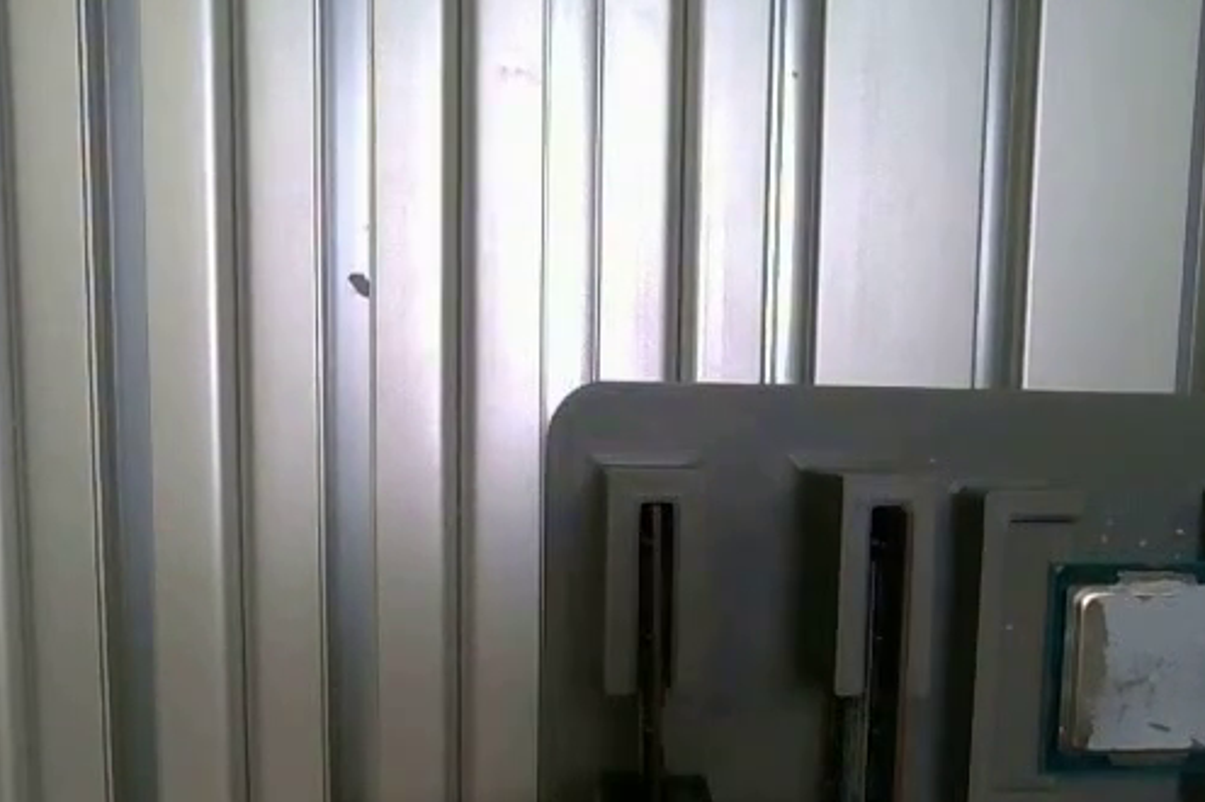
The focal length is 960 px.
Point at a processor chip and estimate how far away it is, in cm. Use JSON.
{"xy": [1145, 691], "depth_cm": 16.1}
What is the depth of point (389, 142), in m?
0.17
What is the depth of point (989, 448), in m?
0.17
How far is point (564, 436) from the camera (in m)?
0.16
